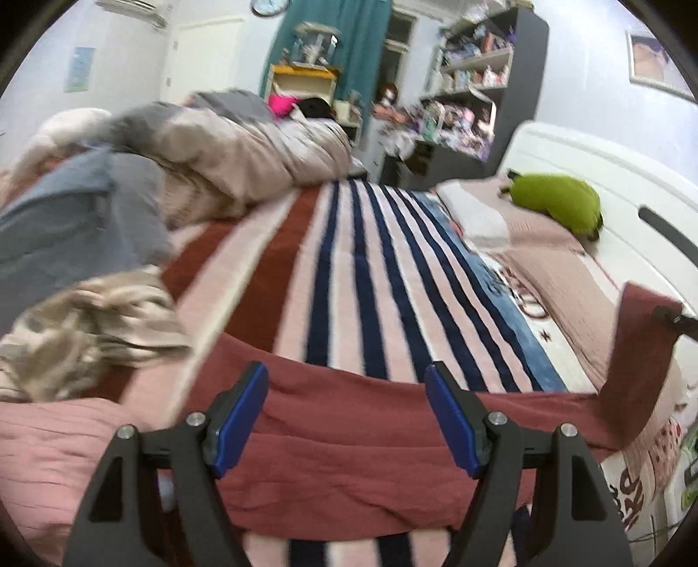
The scene depth at the striped blanket at (344, 279) is 46.7 cm.
Going straight from the striped blanket at (344, 279) to point (217, 170) covers 36.3 cm.
Of point (217, 170) and point (343, 73), the more remote from the camera is point (343, 73).
Between point (352, 127) and point (451, 125), the object deeper in the scene is point (352, 127).
Of point (179, 129) and point (501, 153), the one farther from the camera is point (501, 153).
Point (295, 454) lies at roughly 19.0 cm from the camera.
